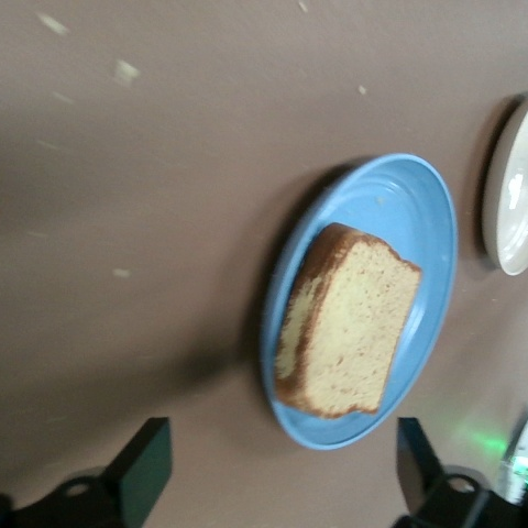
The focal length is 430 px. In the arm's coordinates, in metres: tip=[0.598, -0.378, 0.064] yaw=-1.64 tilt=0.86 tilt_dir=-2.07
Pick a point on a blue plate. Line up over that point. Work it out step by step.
Blue plate: at (394, 198)
Where the gripper would land: (186, 358)
Error right in the image ≈ 0.164 m
Error up in the image ≈ 0.049 m
Image right, in the arm's axes = (cos(yaw), sin(yaw)) = (cos(-1.64), sin(-1.64)) = (-0.069, -0.998)
Image up, in the arm's axes = (-sin(yaw), cos(yaw)) = (0.998, -0.069)
Move = error right × image right + error up × image up = 0.164 × (-0.069, -0.998) + 0.049 × (0.998, -0.069) = (0.038, -0.167) m
Goal = tip + move = (0.598, -0.378) + (0.038, -0.167) = (0.636, -0.545) m
Distance to move = √(0.038² + (-0.167)²) = 0.171 m
Lined up before the move (within 0.02 m)? 0.171 ≥ 0.02, so no
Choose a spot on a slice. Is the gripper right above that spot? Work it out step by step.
Slice: at (353, 294)
Where the gripper would land: (186, 358)
Error right in the image ≈ 0.080 m
Error up in the image ≈ 0.019 m
Image right, in the arm's axes = (cos(yaw), sin(yaw)) = (cos(-1.64), sin(-1.64)) = (-0.069, -0.998)
Image up, in the arm's axes = (-sin(yaw), cos(yaw)) = (0.998, -0.069)
Move = error right × image right + error up × image up = 0.080 × (-0.069, -0.998) + 0.019 × (0.998, -0.069) = (0.013, -0.081) m
Goal = tip + move = (0.598, -0.378) + (0.013, -0.081) = (0.611, -0.459) m
Distance to move = √(0.013² + (-0.081)²) = 0.082 m
Lined up (within 0.02 m)? 0.082 ≥ 0.02, so no
